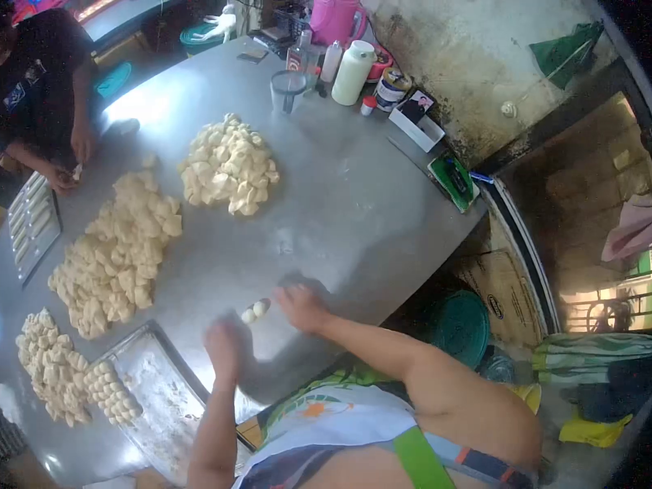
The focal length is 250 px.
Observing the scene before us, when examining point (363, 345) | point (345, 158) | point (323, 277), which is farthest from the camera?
point (345, 158)

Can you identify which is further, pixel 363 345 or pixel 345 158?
pixel 345 158

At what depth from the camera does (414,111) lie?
2.467 ft

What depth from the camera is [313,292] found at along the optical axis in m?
0.56

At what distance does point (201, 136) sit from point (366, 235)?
0.54m

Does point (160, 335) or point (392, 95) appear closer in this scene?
point (160, 335)

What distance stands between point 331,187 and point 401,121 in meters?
0.38

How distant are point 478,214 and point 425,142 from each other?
0.33 metres

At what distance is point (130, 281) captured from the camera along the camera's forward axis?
0.47 m

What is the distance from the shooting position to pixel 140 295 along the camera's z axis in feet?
1.59

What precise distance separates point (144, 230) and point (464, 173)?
1.02m

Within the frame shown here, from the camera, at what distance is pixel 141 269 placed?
1.615 feet

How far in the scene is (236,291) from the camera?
0.59 metres

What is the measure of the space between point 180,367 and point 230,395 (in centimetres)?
15.5

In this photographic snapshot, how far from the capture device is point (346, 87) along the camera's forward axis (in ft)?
2.28

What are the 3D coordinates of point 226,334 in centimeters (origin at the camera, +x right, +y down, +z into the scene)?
(-21.5, 19.9, 49.2)

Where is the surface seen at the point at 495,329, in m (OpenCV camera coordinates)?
(0.871, 0.420, 1.001)

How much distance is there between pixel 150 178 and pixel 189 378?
1.787 feet

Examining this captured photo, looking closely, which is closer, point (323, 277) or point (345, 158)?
point (323, 277)

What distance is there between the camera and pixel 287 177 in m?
0.65

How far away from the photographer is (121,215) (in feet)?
1.61

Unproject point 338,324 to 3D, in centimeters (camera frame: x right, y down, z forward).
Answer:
(3.0, 17.1, 52.1)

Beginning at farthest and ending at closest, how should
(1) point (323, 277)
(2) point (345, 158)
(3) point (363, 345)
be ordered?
1. (2) point (345, 158)
2. (1) point (323, 277)
3. (3) point (363, 345)
